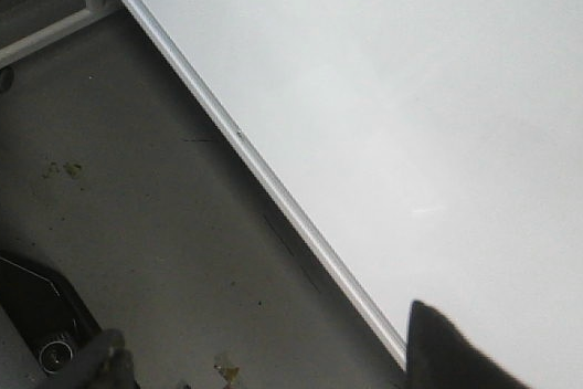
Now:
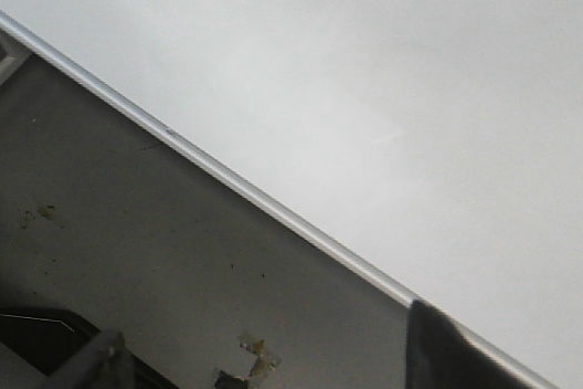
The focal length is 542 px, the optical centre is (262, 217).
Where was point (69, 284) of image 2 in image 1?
[68, 247]
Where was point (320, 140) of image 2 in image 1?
[399, 200]
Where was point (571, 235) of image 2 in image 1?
out of view
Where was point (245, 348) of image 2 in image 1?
[218, 370]
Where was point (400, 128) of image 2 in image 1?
[492, 217]
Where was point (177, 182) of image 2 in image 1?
[207, 184]
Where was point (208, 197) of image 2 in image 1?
[232, 208]
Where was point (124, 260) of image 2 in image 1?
[130, 242]
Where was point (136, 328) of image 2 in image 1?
[118, 313]
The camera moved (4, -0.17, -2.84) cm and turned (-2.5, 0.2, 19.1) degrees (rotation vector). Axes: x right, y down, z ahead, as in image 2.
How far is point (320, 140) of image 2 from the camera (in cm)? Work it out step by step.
Match in image 1: (399, 200)
Lens distortion: small
Without the rotation = (399, 200) rotated by (2.5, -0.2, -19.1) degrees = (381, 133)
Shift in x = 381 - 320 = 61 px
Pixels from centre = 381 - 262 = 119 px
Depth = (focal length * move right - pixels from centre * move ahead) / shift = (542 * 4 - 119 * (-2.84)) / 61 = (2168 - (-337.96)) / 61 = 2505.96 / 61 = 41.1 cm
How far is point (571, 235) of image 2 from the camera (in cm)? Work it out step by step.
Match in image 1: out of view, so can't triangulate
Depth: about 35.9 cm
